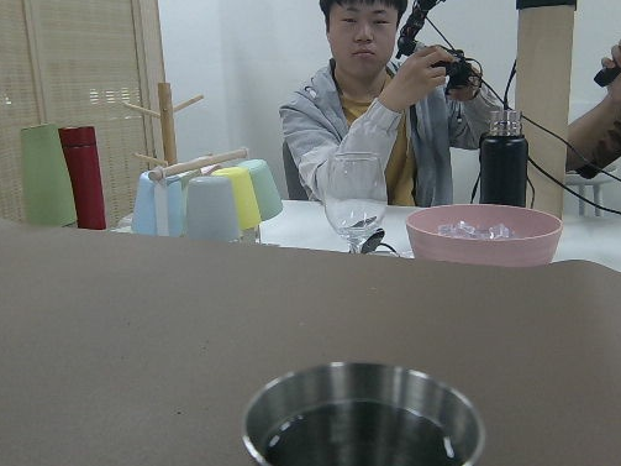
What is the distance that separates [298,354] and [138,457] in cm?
13.2

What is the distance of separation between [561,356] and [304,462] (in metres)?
0.298

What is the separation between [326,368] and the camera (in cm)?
13.6

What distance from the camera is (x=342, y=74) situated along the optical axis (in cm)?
143.2

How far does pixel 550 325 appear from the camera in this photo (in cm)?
42.1

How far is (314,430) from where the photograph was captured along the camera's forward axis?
13.3 centimetres

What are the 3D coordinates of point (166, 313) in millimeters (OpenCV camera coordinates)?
(-118, 65, 470)

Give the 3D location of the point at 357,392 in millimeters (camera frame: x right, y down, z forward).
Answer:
(11, 37, 134)

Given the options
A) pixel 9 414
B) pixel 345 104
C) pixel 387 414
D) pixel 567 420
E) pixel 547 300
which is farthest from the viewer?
pixel 345 104

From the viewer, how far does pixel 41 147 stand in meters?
0.828

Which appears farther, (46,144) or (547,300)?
(46,144)

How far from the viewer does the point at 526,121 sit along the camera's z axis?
106.5 centimetres

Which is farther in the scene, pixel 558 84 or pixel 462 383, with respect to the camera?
pixel 558 84

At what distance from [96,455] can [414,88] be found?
1.025m

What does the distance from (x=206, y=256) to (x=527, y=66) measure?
743 millimetres

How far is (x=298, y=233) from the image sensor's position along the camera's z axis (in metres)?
1.108

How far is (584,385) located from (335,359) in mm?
152

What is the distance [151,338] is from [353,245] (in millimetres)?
323

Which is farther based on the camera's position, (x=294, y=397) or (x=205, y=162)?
(x=205, y=162)

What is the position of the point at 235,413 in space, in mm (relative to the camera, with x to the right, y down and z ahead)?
(-43, 102, 327)

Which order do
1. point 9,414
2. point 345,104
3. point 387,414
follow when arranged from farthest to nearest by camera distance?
1. point 345,104
2. point 9,414
3. point 387,414

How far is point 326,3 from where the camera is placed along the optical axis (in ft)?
4.482

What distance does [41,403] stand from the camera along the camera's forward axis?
34.2cm
